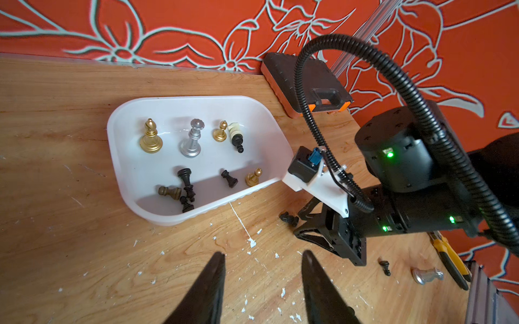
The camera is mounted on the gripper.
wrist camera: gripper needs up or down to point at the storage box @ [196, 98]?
up
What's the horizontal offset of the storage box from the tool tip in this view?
left by 0.10 m
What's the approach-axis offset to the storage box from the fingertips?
approx. 0.23 m
